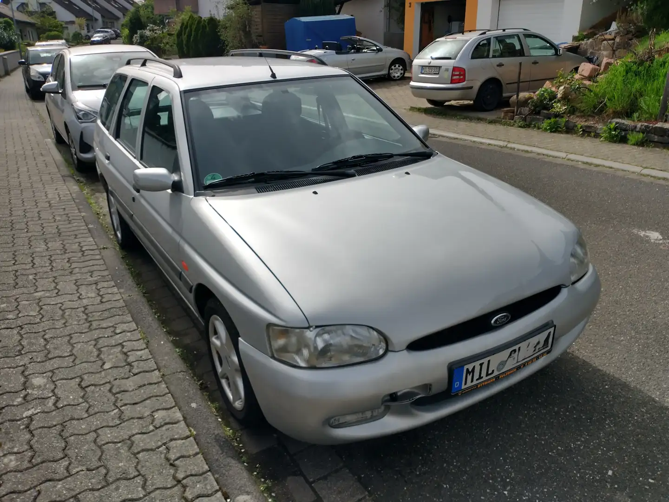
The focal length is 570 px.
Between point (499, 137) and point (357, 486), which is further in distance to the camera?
point (499, 137)

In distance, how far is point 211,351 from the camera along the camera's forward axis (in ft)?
10.4

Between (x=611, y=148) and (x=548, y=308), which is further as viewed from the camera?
(x=611, y=148)

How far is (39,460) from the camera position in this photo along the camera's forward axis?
2748 millimetres

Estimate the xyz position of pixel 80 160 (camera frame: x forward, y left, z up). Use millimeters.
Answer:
(8367, 3766, 1338)

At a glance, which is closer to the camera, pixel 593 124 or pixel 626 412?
pixel 626 412

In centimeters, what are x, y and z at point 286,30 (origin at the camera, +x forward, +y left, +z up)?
(2362, 199, 922)

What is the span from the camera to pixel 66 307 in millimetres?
4285

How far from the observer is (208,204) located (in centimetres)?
303

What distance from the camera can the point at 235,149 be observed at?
335 cm

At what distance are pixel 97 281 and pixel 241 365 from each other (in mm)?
2593

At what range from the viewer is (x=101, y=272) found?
494cm

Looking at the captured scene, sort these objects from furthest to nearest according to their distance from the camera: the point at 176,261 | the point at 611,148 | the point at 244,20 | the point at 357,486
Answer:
the point at 244,20, the point at 611,148, the point at 176,261, the point at 357,486

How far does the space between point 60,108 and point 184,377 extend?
7293 mm

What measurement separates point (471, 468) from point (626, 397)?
1.06 meters

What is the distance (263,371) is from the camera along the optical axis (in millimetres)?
2438

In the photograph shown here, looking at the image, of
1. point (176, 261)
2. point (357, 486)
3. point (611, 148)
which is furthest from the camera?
point (611, 148)

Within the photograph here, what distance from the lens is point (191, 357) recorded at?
147 inches

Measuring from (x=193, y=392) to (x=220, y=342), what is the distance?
542 millimetres

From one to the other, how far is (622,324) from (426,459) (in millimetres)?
1907

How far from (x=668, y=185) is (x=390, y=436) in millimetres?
5706

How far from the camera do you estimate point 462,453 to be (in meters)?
2.74

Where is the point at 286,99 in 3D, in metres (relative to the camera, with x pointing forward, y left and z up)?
(3.71, 0.32, 1.00)
